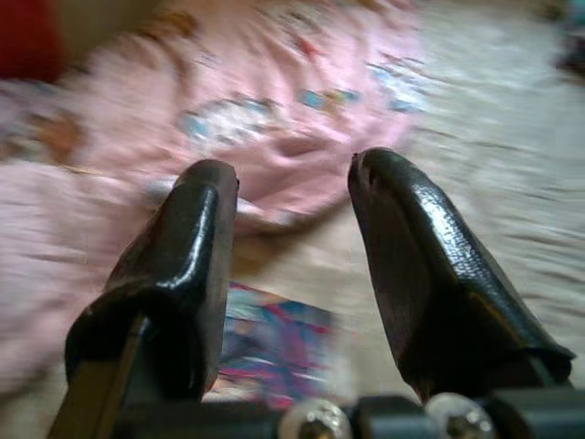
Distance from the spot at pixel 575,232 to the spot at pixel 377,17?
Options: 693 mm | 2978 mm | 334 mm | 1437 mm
693 mm
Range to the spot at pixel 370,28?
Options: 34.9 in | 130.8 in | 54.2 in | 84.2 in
34.9 in
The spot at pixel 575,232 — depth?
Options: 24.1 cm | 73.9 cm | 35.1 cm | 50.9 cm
50.9 cm
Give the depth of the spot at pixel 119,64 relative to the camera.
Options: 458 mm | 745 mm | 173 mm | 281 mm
745 mm
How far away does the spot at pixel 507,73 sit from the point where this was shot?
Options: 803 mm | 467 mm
803 mm
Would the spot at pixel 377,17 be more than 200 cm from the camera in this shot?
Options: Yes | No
No
